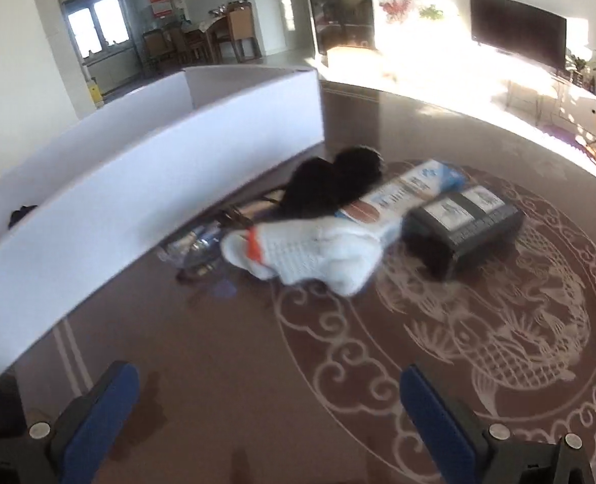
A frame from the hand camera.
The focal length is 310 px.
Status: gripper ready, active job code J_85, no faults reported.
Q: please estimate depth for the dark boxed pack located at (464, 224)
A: 8.3 inches
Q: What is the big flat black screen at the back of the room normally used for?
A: It is normally used for watching shows and films.
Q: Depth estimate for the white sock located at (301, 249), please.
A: 8.0 inches
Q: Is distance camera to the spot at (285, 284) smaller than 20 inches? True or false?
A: True
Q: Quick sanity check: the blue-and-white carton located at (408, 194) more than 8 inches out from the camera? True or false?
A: True
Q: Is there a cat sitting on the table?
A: No, there isn't.
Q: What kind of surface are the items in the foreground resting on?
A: They are on a shiny brown tabletop with a pale decorative pattern.
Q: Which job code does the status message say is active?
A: J_85
